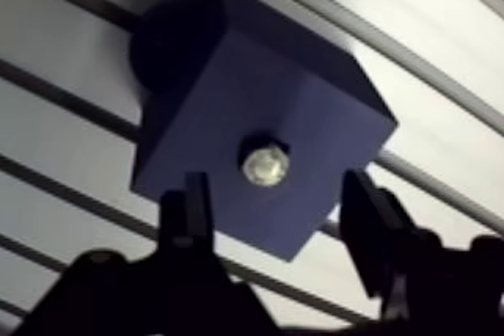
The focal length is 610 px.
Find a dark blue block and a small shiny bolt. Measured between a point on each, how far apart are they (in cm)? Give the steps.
Dark blue block: pixel (245, 79), depth ≈ 20.7 cm
Small shiny bolt: pixel (264, 167), depth ≈ 21.8 cm
Gap across the image ≈ 3.2 cm
Depth gap = 21.8 - 20.7 = 1.1 cm
Distance = √(gap across the image² + depth gap²) = √(3.2² + 1.1²) = 3.4 cm
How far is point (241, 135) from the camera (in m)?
0.216
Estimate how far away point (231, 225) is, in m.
0.234
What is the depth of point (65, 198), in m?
0.319
